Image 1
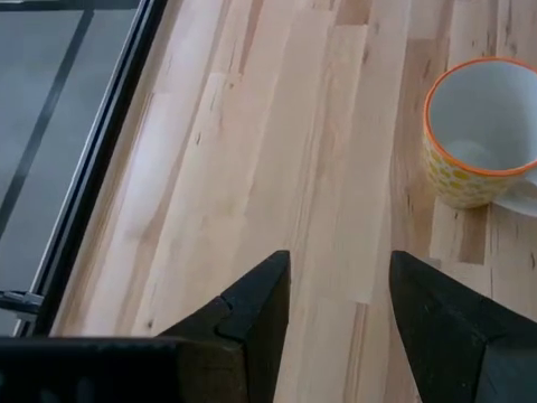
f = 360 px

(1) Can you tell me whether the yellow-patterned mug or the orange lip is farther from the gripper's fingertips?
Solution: the yellow-patterned mug
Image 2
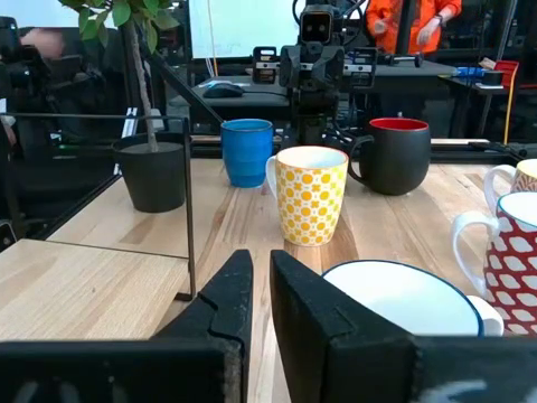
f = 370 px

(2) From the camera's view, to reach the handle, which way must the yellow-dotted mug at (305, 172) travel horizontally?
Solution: right
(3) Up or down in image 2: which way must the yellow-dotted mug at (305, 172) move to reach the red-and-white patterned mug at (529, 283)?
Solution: down
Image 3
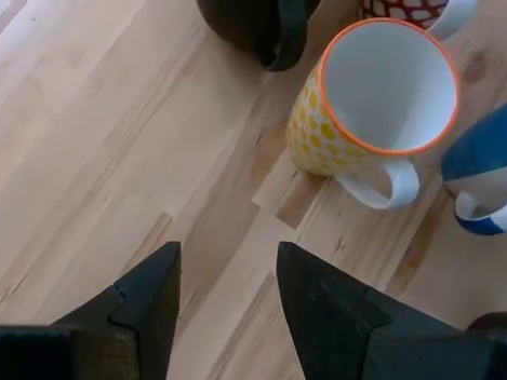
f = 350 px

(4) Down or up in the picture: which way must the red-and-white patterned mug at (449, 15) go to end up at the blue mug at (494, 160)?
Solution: down
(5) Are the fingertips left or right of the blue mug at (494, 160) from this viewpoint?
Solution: left
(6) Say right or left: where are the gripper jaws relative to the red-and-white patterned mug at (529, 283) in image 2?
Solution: left
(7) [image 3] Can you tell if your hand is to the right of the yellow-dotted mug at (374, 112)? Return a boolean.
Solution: false
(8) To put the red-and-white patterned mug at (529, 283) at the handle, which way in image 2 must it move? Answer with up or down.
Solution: up
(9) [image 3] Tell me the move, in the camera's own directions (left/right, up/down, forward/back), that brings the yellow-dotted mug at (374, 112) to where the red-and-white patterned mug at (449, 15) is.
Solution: right 1.2 inches, up 2.2 inches and back 1.6 inches
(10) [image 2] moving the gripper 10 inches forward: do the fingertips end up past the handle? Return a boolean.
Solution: true
